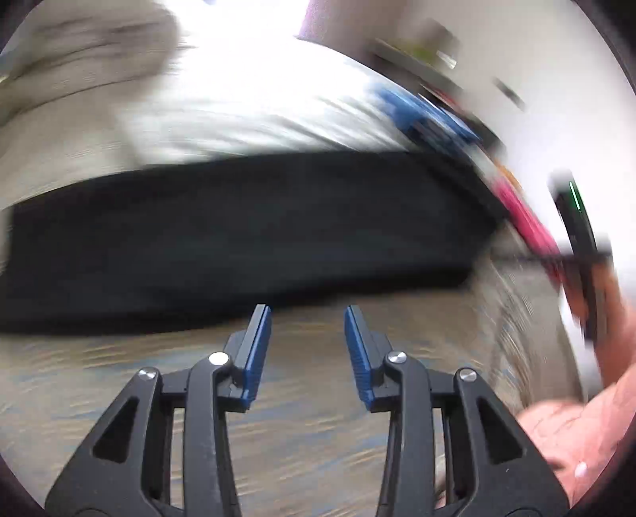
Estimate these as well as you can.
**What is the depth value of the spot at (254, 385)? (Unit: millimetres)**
74 mm.

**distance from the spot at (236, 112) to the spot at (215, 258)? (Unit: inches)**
10.7 in.

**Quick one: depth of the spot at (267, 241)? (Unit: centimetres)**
20.4 cm.

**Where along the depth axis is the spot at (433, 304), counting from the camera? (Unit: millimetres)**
228 mm.

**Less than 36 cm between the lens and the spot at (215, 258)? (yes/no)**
Yes.

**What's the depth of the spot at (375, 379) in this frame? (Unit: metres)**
0.072 m.

